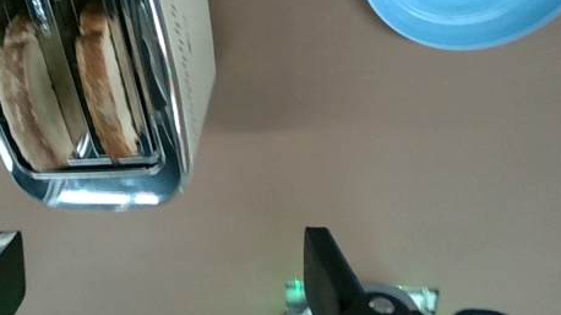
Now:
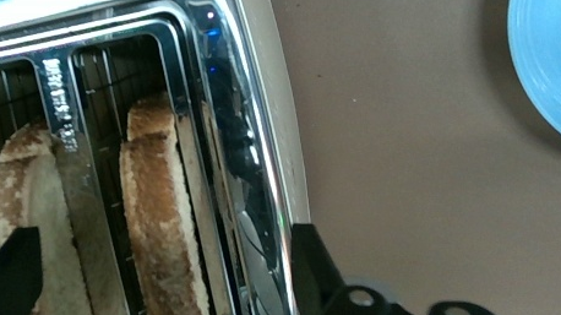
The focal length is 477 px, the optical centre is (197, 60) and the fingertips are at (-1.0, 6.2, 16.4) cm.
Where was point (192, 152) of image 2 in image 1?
[120, 37]
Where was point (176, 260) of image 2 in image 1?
[107, 99]
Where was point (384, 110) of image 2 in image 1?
out of view
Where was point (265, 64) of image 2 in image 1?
out of view
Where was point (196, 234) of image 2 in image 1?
[122, 83]
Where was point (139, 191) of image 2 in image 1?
[86, 64]
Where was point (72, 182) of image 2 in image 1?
[49, 53]
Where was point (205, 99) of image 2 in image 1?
[125, 10]
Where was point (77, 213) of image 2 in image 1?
[53, 71]
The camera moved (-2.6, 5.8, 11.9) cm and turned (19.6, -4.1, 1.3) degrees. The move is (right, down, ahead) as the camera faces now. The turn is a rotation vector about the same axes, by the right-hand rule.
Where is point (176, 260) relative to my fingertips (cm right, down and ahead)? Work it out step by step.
In image 1: (107, 99)
Lens distortion: small
With the camera's turn undone = (107, 99) rotated by (-19.6, 4.1, -1.3) degrees = (139, 276)
Shift in x = 139 - 176 = -37 px
Pixels from centre = 139 - 197 = -58 px
Depth = (focal length * move right - pixels from centre * move ahead) / shift = (477 * (-2.6) - (-58) * 11.9) / (-37) = (-1240.2 - (-690.2)) / (-37) = -550 / (-37) = 14.9 cm
Right of the camera = (x - centre x) * depth / focal length = (176 - 197) * 14.9 / 477 = -0.7 cm
Down from the camera = (y - centre y) * depth / focal length = (260 - 60) * 14.9 / 477 = 6.2 cm
From the fingertips = (right, down, depth) - fingertips = (-0.7, 6.2, 14.9) - (-1.0, 6.2, 16.4) = (0.3, 0.0, -1.5) cm
Between the fingers? yes
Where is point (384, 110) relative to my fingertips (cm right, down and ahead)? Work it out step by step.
In image 1: out of view, so can't triangulate
Depth ≈ 33.7 cm
Right of the camera = (x - centre x) * depth / focal length = (384 - 197) * 33.7 / 477 = 13.2 cm
Down from the camera = (y - centre y) * depth / focal length = (110 - 60) * 33.7 / 477 = 3.5 cm
From the fingertips = (right, down, depth) - fingertips = (13.2, 3.5, 33.7) - (-1.0, 6.2, 16.4) = (14.2, -2.7, 17.3) cm
Between the fingers? no
